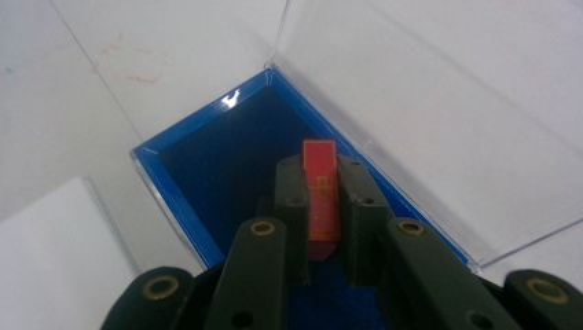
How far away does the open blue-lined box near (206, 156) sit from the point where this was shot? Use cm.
13.9
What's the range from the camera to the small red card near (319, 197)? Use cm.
9.2
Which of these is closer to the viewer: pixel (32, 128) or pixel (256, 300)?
pixel (256, 300)
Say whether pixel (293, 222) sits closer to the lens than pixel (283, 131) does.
Yes.
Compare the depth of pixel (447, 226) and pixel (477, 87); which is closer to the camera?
pixel (447, 226)
